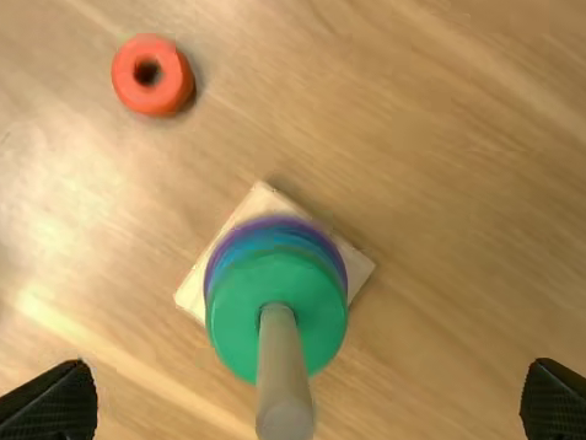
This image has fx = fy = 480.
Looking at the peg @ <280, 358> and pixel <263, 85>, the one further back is pixel <263, 85>.
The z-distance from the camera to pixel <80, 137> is twenty-eight centimetres.
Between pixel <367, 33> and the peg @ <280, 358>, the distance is twenty-two centimetres.
